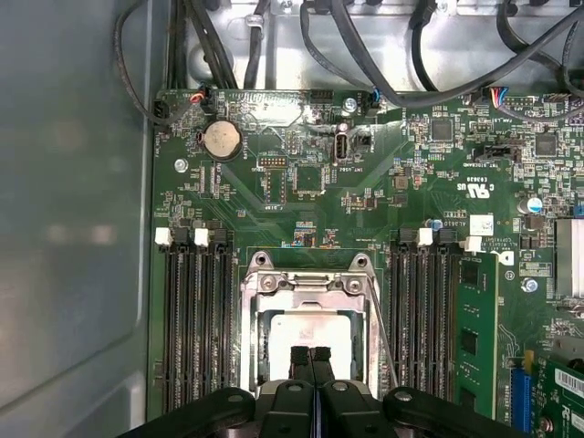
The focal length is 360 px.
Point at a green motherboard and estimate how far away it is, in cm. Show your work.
Pixel: (451, 193)
Edge pixels: (152, 253), (555, 259)
Size in the image = sqrt((555 - 152)^2 + (259 - 253)^2) = 403 px
Actual size: about 22.4 cm
Distance = focal length * actual size / size in the image = 360 * 22.4 / 403 = 20.0 cm
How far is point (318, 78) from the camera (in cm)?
21.8
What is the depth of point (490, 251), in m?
0.199
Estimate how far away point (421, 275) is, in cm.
19.7
